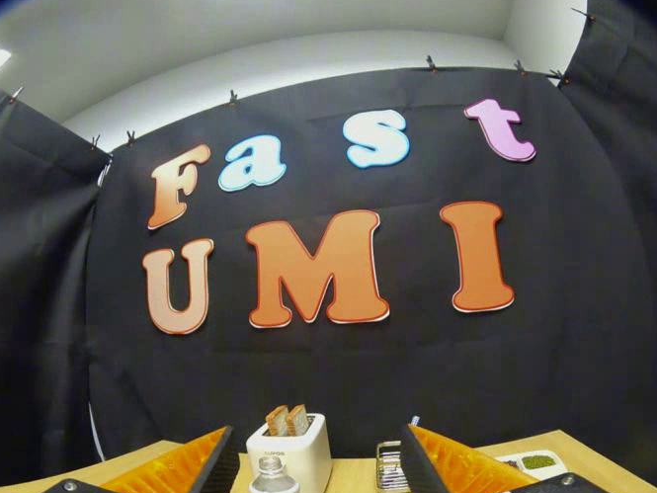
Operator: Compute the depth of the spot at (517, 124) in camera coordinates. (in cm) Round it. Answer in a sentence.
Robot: From the lens, the spot at (517, 124) is about 78 centimetres away.
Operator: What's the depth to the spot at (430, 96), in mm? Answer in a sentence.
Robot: From the viewpoint of this photo, the spot at (430, 96) is 893 millimetres away.
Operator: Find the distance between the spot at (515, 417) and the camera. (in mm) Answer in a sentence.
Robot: Measured from the camera, the spot at (515, 417) is 545 millimetres away.
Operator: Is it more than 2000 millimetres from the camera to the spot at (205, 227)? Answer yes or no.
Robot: no
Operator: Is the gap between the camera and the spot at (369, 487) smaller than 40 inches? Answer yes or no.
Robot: yes
